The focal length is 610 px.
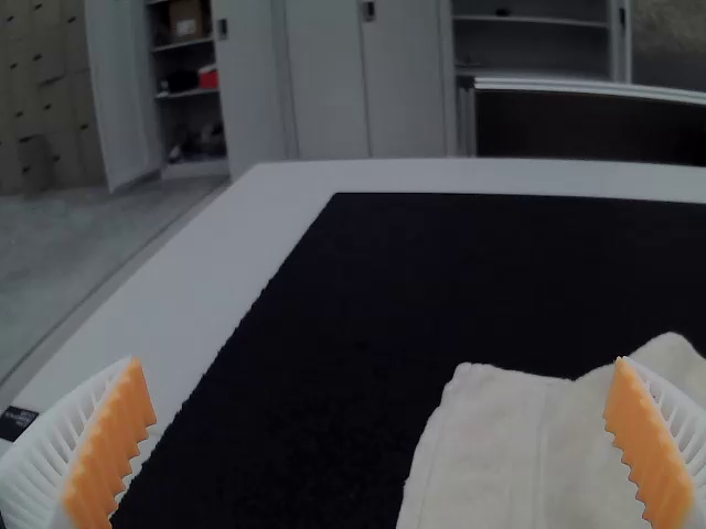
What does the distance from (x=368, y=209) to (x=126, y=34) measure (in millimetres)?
3396

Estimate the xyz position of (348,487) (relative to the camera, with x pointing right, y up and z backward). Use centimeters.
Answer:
(-2.4, -13.7, -37.0)

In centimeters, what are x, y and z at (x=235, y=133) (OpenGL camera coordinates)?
(-85.8, 81.3, -332.4)

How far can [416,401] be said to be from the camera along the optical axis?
0.449 metres

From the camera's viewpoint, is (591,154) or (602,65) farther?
(602,65)

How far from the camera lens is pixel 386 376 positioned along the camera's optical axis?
0.482 metres

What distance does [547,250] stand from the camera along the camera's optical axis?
2.227 ft

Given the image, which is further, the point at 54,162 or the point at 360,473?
the point at 54,162

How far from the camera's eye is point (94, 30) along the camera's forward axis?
10.192 feet

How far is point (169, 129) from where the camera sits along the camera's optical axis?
3.945 meters

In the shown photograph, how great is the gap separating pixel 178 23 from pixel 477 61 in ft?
6.640

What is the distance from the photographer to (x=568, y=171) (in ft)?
3.279

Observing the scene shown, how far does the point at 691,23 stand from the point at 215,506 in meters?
4.167

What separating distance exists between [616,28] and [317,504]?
325.1cm

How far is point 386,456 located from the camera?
1.299 ft

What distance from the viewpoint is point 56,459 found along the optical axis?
0.285ft

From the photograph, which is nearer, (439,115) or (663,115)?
(663,115)
